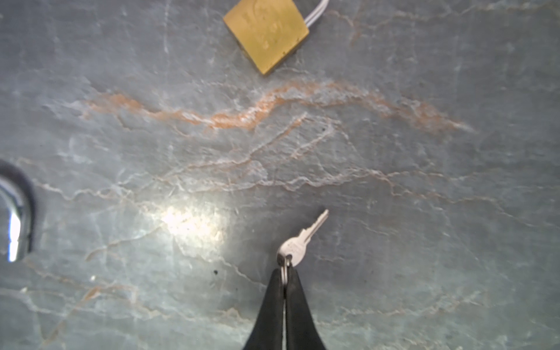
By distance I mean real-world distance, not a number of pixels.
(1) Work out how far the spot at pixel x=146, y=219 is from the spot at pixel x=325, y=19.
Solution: 118 mm
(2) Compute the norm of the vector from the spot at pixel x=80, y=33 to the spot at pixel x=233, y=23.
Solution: 67 mm
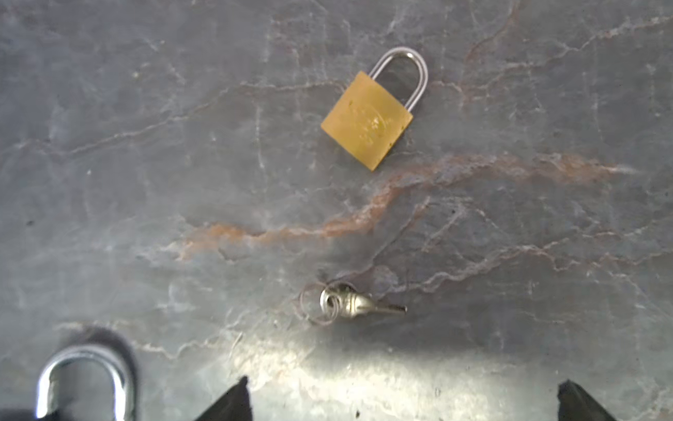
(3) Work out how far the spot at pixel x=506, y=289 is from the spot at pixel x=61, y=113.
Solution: 184 mm
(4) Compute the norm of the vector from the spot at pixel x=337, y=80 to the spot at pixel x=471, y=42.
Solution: 53 mm
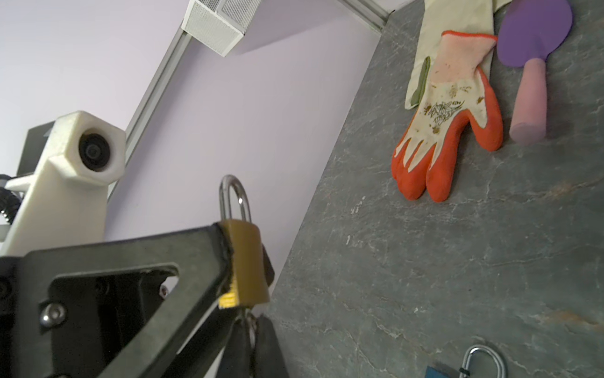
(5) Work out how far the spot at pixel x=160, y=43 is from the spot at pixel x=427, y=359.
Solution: 636 mm
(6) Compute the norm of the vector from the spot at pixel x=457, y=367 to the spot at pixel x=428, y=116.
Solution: 282 mm
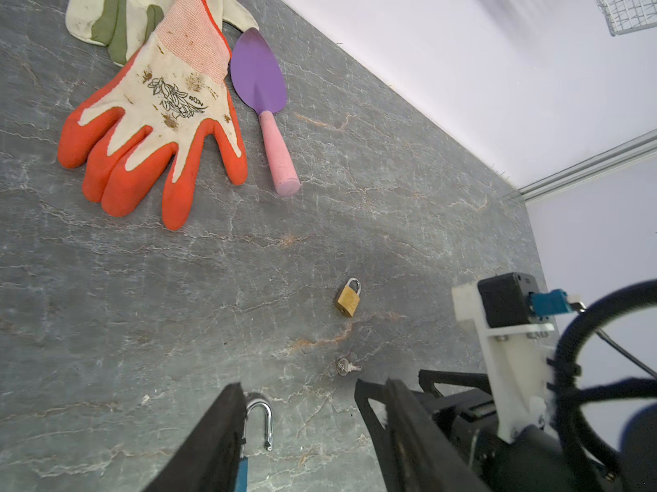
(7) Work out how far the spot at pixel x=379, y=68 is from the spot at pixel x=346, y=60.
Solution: 83 mm
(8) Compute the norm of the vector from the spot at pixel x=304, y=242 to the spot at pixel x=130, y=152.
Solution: 176 mm
